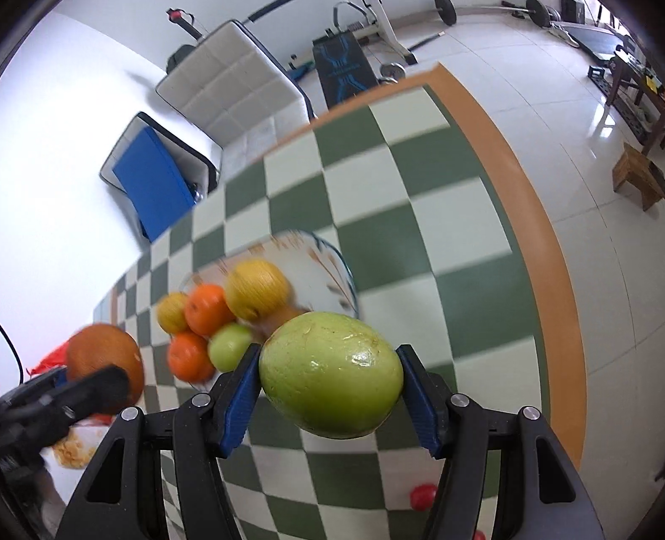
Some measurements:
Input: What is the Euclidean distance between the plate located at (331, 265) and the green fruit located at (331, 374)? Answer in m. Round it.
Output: 0.15
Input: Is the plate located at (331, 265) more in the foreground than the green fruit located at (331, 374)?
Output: nope
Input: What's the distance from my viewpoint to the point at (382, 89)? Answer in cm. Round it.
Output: 27
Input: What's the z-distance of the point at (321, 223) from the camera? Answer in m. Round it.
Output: 0.26
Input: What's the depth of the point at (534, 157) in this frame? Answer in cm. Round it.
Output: 76
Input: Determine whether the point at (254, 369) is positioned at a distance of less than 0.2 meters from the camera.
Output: yep
